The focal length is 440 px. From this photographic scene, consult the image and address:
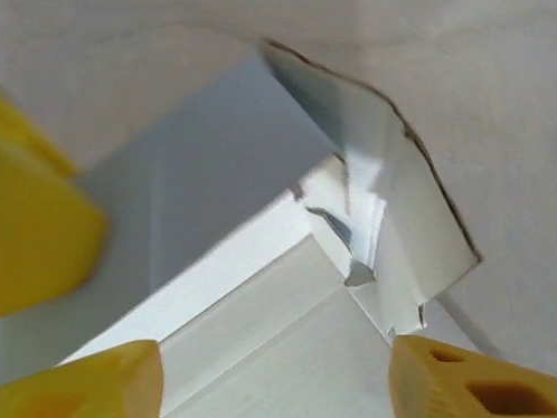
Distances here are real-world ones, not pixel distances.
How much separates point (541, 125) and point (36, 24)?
0.317m

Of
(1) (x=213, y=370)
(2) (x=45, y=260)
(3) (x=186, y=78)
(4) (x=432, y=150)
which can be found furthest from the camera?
(3) (x=186, y=78)

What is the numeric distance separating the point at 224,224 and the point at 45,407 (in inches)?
1.67

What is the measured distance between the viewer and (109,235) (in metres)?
0.081

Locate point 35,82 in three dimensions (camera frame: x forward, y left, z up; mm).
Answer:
(274, 156, 81)

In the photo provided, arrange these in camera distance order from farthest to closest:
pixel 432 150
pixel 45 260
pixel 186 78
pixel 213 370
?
pixel 186 78, pixel 432 150, pixel 213 370, pixel 45 260

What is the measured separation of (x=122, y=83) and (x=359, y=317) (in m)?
0.192

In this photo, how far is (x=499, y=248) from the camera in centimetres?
19.4

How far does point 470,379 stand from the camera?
72mm

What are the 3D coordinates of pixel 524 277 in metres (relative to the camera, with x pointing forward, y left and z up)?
(0.189, -0.104, -0.029)

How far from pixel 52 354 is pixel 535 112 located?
0.226 meters

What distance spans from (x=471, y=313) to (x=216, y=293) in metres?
0.108

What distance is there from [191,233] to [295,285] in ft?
0.421

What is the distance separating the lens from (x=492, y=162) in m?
0.208

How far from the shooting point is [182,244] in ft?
0.261

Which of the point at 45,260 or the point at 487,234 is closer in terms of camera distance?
the point at 45,260

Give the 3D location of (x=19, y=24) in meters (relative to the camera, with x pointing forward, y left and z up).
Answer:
(0.296, 0.181, 0.129)

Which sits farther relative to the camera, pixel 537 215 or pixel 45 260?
pixel 537 215

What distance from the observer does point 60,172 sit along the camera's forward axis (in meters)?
0.098

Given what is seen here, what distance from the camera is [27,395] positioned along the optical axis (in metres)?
0.070

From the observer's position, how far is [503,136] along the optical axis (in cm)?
21.2

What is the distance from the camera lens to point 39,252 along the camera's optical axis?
6.9 cm
